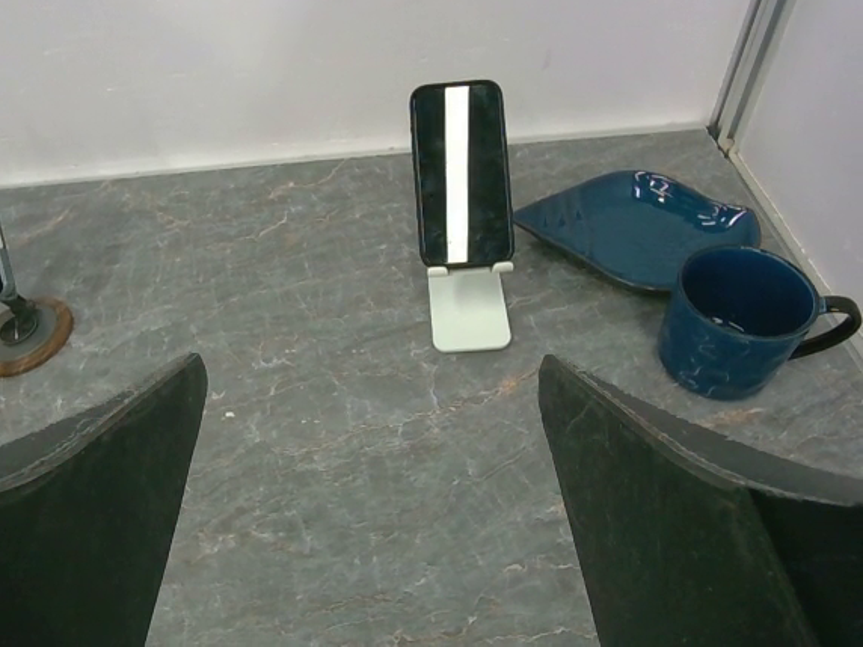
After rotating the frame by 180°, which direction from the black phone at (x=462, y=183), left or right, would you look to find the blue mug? Left.
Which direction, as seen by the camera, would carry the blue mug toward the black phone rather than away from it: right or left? Left.
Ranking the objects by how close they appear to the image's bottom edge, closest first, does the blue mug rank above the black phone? Yes.
